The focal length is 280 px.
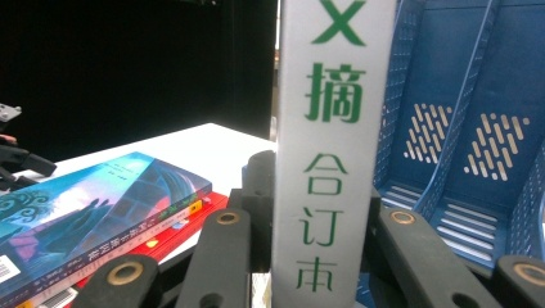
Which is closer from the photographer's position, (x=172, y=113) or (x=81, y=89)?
(x=81, y=89)

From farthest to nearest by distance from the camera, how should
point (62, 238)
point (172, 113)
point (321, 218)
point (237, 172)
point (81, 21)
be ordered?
point (172, 113) > point (81, 21) > point (237, 172) > point (62, 238) > point (321, 218)

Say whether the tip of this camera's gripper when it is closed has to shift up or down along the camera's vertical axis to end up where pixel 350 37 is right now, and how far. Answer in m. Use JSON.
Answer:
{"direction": "up", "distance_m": 0.030}

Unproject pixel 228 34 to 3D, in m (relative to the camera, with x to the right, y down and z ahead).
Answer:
(-0.239, -0.672, 1.536)

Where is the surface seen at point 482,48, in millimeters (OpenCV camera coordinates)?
(240, -122, 315)

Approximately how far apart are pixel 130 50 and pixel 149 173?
1.107m

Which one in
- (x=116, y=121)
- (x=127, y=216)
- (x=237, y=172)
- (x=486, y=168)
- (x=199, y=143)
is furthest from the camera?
(x=116, y=121)

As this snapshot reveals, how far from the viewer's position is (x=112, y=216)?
0.957 ft

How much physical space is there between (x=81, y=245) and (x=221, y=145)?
0.373 metres

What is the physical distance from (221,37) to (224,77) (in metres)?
0.221

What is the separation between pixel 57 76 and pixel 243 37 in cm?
89.1

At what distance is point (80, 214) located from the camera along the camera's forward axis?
0.950ft

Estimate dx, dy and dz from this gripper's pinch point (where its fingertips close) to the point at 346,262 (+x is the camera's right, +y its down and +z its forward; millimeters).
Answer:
(9, 17, -47)

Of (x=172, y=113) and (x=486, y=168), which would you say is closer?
(x=486, y=168)

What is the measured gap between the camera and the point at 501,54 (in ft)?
1.090

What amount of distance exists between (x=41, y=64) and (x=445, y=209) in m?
1.320

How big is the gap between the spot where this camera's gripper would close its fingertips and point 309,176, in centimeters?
5.3

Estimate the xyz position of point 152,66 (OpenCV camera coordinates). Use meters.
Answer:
(-0.575, -0.432, 1.339)

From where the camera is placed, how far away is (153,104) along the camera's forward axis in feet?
4.573

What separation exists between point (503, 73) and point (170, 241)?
43.9 centimetres

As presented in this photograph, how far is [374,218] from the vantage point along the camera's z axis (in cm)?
7.7

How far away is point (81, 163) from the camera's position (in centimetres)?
50.1

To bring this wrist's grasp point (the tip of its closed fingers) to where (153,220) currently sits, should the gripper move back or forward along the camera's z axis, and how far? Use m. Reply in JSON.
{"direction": "forward", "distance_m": 0.189}

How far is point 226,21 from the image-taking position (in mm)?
1516

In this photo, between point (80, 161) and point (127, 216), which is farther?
point (80, 161)

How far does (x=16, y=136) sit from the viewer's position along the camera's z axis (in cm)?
101.0

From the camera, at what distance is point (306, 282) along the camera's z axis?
0.219 feet
